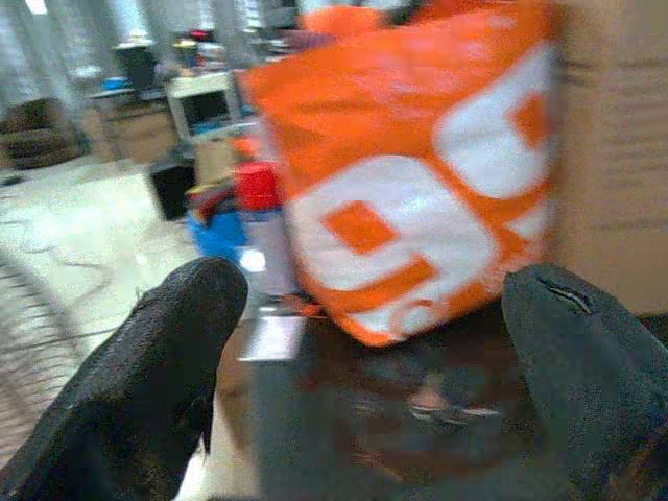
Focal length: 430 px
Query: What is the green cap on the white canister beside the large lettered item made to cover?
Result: The cap is red, not green
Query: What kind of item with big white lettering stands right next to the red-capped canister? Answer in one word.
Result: bag
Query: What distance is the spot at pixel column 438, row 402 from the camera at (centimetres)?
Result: 39
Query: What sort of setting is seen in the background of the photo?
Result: a cluttered indoor room
